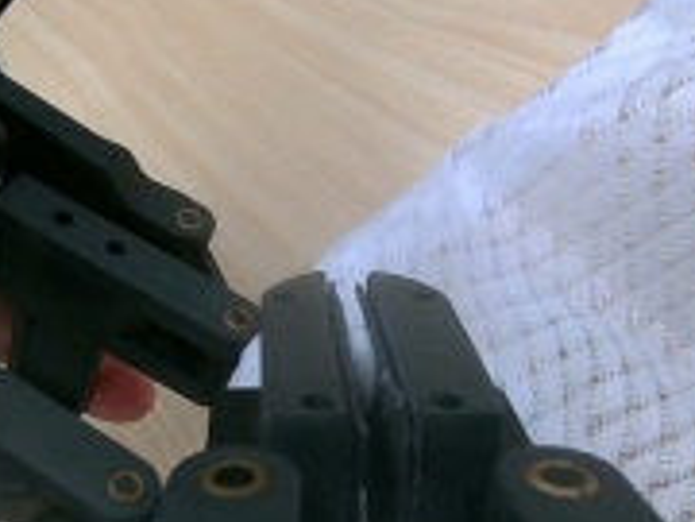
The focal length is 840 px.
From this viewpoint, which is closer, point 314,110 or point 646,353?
point 646,353

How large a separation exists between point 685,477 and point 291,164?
136 millimetres

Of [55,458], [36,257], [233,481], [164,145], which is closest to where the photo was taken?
[233,481]

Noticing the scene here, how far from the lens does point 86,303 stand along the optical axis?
0.145 meters

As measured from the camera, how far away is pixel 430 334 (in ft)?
0.291

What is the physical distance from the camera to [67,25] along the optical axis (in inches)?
13.54

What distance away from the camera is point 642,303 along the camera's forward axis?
0.543 feet

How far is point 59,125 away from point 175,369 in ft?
0.162

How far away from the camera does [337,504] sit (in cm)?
7.7

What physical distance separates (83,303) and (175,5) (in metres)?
0.193

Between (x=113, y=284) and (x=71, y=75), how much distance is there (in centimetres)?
21.4

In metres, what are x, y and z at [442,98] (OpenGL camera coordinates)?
(0.024, 0.042, -0.225)

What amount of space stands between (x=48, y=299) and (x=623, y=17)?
0.485 feet

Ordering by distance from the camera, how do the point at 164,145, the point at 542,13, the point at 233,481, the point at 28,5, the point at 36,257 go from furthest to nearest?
the point at 28,5
the point at 164,145
the point at 542,13
the point at 36,257
the point at 233,481

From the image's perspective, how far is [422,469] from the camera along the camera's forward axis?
0.076m

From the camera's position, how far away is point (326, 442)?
76 mm

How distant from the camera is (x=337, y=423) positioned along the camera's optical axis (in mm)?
76

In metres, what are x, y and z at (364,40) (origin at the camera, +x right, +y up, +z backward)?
(0.004, 0.064, -0.248)

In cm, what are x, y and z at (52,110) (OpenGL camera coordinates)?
(-5.5, 2.8, -15.3)

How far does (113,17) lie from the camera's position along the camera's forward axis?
1.074 feet

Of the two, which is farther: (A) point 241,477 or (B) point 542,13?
(B) point 542,13

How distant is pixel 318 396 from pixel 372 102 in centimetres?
16.8

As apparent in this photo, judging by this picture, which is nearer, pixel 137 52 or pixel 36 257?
pixel 36 257
